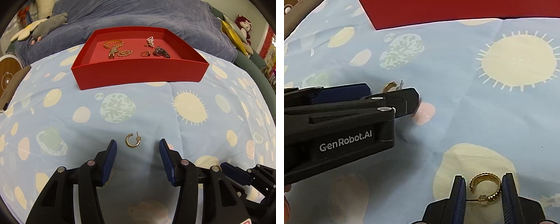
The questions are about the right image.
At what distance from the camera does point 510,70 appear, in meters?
about 0.175 m
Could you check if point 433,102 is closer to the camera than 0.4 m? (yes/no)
yes
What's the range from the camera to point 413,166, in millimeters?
about 158 mm
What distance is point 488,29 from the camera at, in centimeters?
about 21.3 cm
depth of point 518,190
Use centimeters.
about 12.2 cm
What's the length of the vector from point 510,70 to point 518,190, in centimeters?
about 9.4 cm
